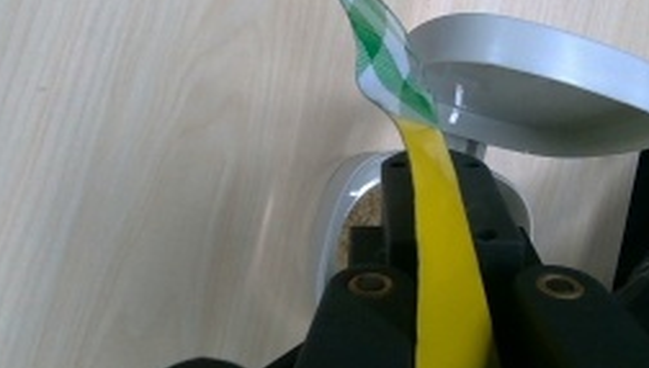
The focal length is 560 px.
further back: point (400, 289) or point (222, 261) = point (222, 261)
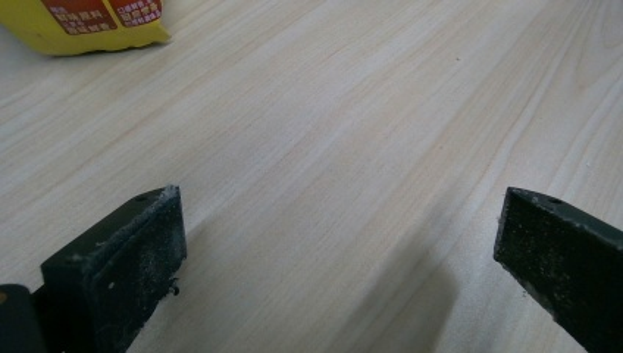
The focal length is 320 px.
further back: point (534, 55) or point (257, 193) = point (534, 55)
